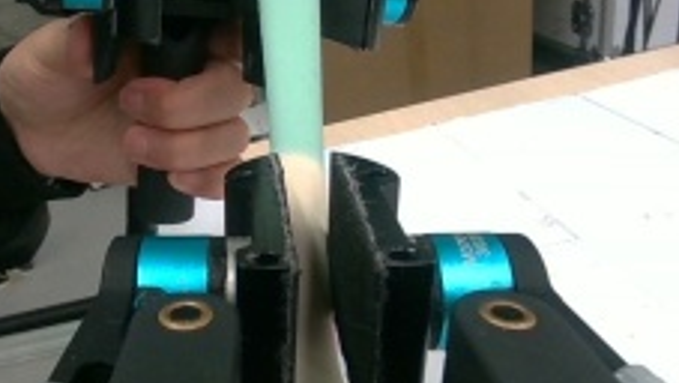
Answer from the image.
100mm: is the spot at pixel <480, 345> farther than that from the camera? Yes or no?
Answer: no
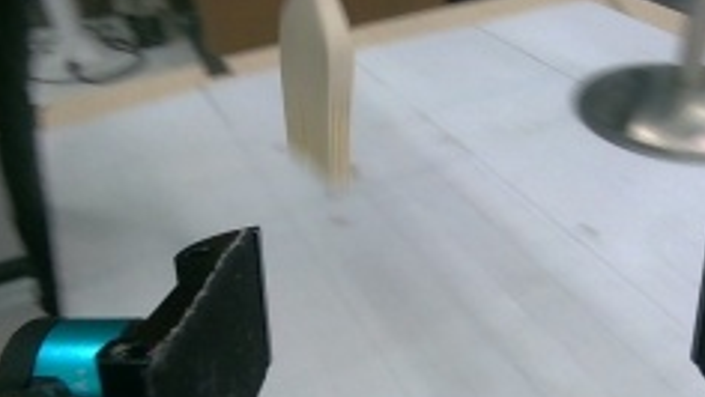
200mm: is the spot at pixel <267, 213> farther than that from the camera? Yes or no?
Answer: yes
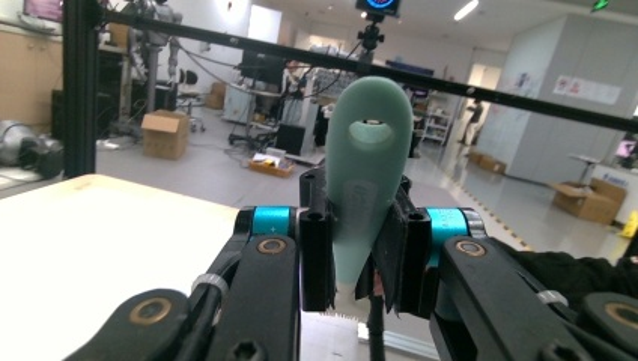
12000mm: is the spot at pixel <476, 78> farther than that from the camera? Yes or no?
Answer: no
